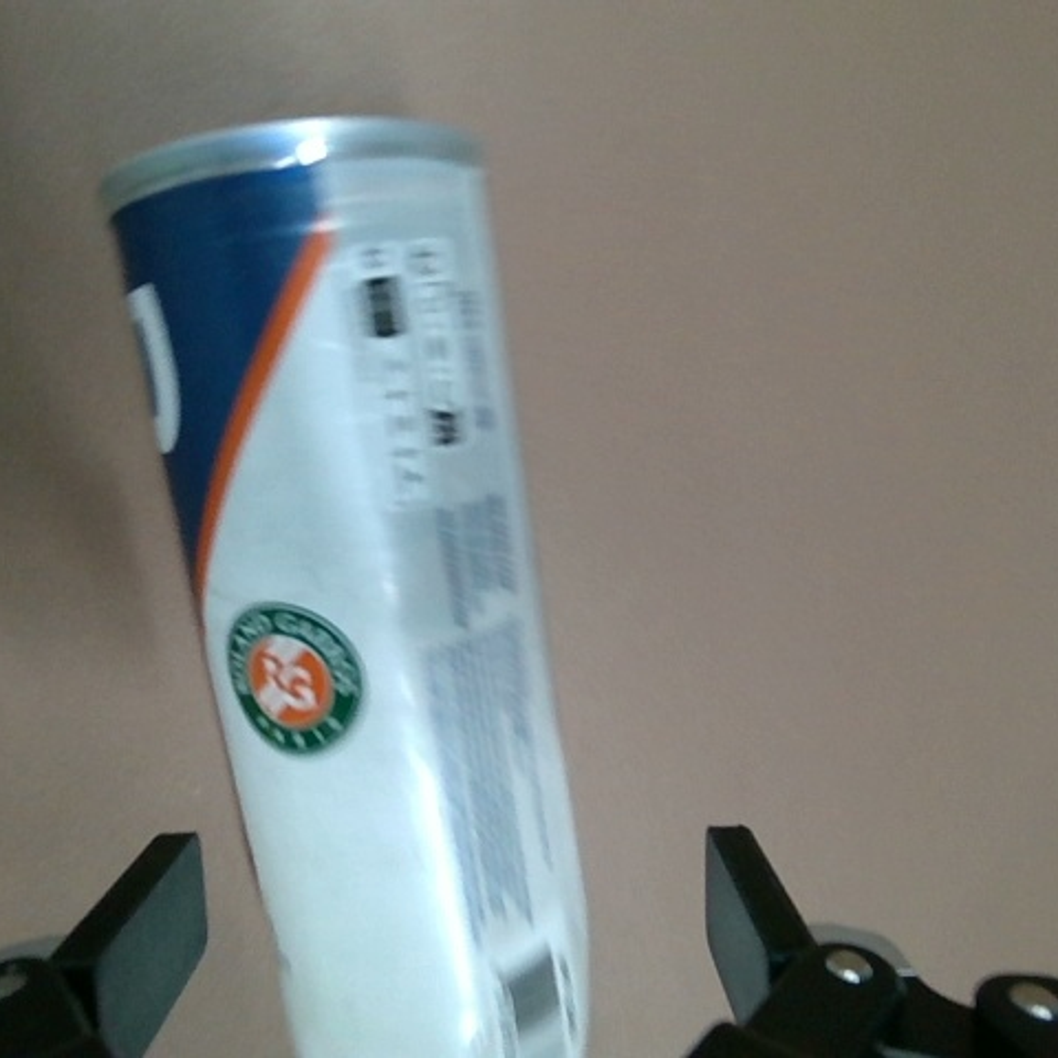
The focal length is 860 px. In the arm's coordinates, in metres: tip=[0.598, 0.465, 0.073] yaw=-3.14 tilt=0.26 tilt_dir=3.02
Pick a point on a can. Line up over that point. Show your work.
Can: pixel (309, 258)
Going straight down, the gripper lands at: (456, 842)
Gap right in the picture ≈ -0.023 m
Gap up in the picture ≈ 0.106 m
Picture right, in the arm's axes = (cos(yaw), sin(yaw)) = (cos(-3.14), sin(-3.14)) = (-1.000, -0.002)
Picture up, in the arm's axes = (-sin(yaw), cos(yaw)) = (0.002, -1.000)
Move = gap right × picture right + gap up × picture up = -0.023 × (-1.000, -0.002) + 0.106 × (0.002, -1.000) = (0.023, -0.106) m
New position = tip + move = (0.598, 0.465) + (0.023, -0.106) = (0.621, 0.359) m
Length of the move = √(0.023² + (-0.106)²) = 0.108 m
Lined up already (within 0.02 m)? 0.108 ≥ 0.02, so no
